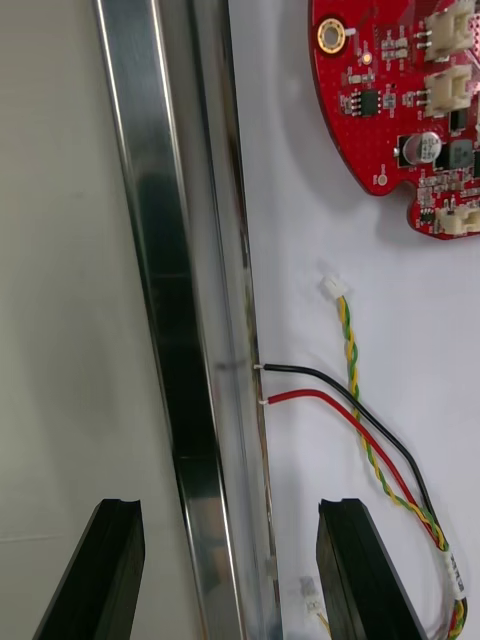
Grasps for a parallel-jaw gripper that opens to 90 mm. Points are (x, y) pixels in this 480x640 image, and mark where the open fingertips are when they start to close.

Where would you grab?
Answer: [[303, 430], [374, 382]]

